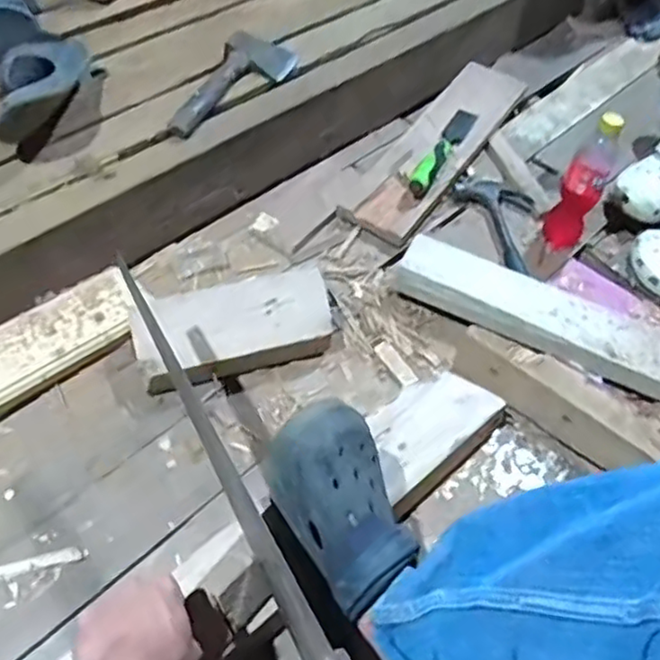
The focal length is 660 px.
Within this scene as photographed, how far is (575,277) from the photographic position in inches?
38.89

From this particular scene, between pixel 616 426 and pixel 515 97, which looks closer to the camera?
pixel 616 426

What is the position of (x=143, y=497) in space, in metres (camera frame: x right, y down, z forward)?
(-0.207, 0.186, 0.736)

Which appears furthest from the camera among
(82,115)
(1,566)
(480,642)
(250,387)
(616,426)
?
(82,115)

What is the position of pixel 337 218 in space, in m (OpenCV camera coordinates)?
(0.012, -0.171, 1.012)

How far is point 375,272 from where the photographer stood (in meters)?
0.965

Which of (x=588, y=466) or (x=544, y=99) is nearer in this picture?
(x=588, y=466)

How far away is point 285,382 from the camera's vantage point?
0.832 metres

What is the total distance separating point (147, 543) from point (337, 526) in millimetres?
262

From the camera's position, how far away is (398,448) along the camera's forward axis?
28.64 inches

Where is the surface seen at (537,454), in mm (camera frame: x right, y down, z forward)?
(248, 149, 792)

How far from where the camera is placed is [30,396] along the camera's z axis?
79.8cm

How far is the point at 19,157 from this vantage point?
2.941ft

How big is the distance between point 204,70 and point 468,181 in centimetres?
45.7

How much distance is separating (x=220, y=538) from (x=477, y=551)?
12.05 inches

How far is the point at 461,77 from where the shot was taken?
1240 mm

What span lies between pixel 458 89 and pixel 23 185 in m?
0.766

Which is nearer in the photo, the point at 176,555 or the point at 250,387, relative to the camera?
the point at 176,555

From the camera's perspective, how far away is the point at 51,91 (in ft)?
2.851

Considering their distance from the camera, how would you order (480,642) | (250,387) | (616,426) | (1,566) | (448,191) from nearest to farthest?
(480,642) → (1,566) → (616,426) → (250,387) → (448,191)

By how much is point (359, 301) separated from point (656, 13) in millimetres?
1101

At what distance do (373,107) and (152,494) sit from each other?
744mm

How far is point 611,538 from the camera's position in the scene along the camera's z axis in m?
0.393
